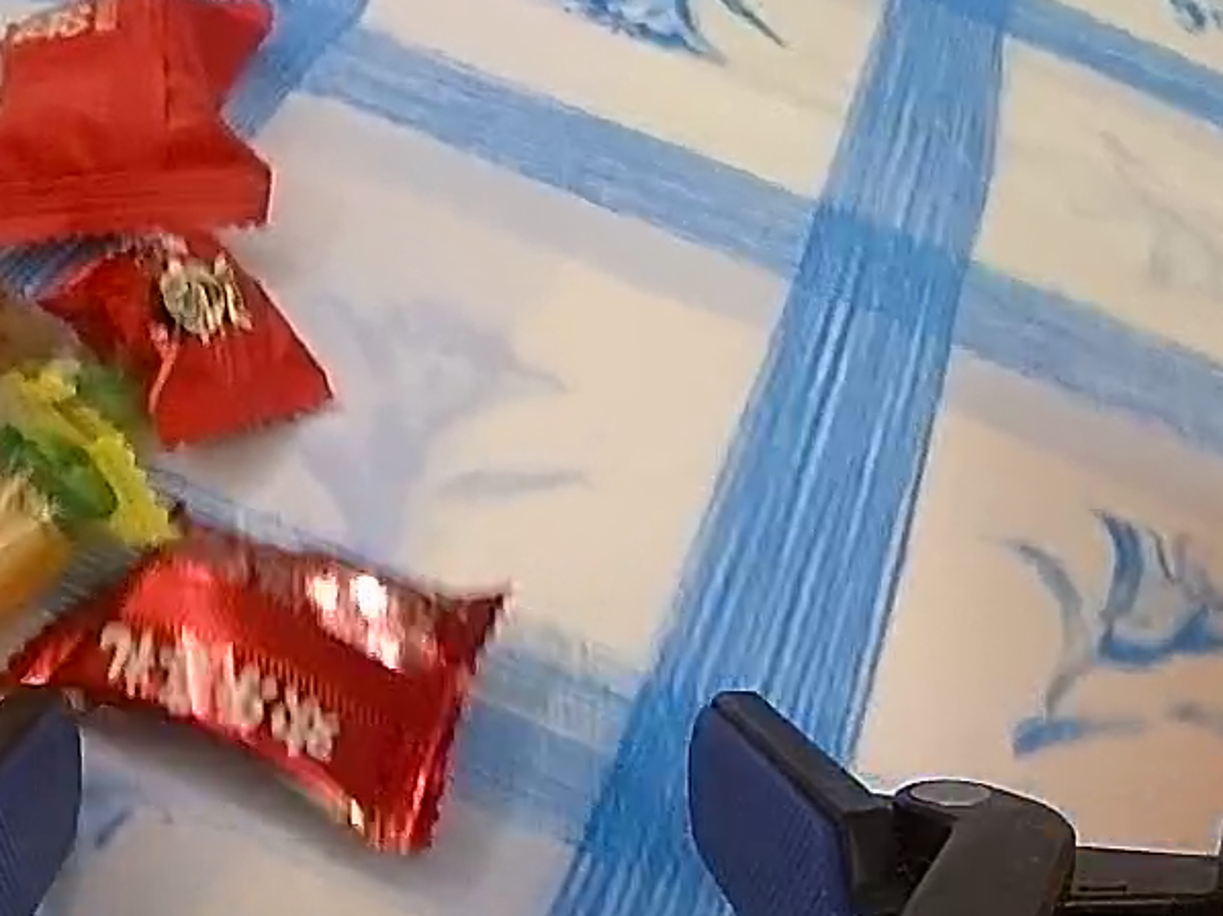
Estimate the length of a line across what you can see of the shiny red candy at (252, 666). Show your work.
Physical span ≈ 4.5 cm
Endpoints: (68, 611), (459, 729)
Apparent span = √((459 − 68)² + (729 − 611)²) = 408 px
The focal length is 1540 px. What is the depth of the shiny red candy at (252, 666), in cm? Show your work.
Distance from the camera = focal length × physical span ÷ apparent span = 1540 × 4.5 ÷ 408 = 17.0 cm
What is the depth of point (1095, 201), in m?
0.265
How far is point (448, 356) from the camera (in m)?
0.217
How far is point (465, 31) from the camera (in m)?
0.274
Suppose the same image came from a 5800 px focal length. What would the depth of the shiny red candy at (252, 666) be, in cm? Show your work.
Distance from the camera = focal length × physical span ÷ apparent span = 5800 × 4.5 ÷ 408 = 64.0 cm
